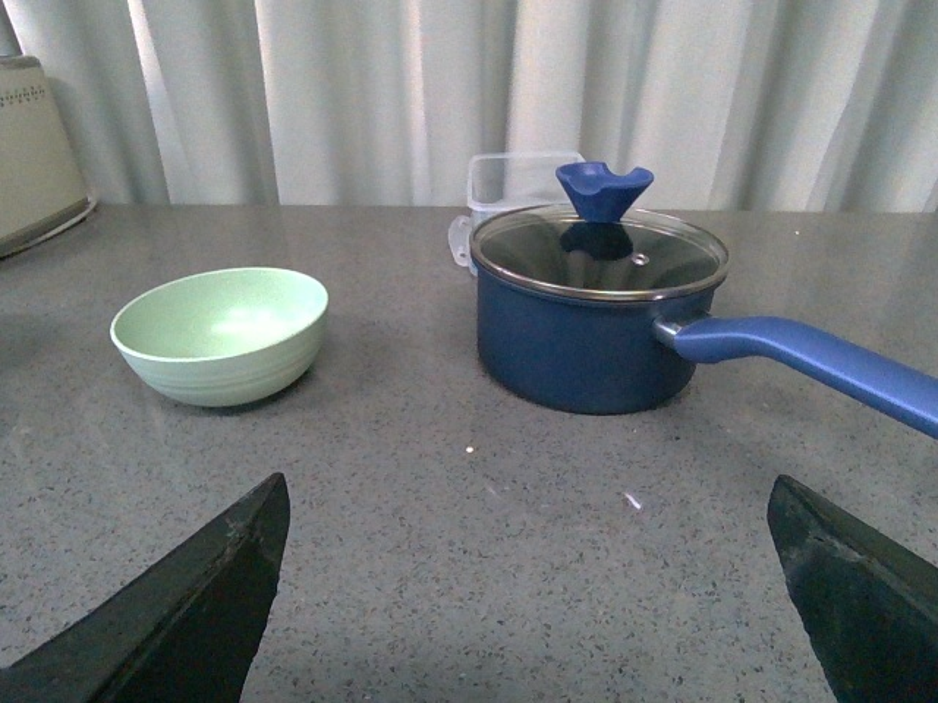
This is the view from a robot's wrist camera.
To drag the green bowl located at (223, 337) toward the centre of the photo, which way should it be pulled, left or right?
right
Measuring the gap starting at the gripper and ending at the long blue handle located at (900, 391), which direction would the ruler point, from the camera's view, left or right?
right
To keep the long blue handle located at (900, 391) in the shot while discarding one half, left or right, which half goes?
left
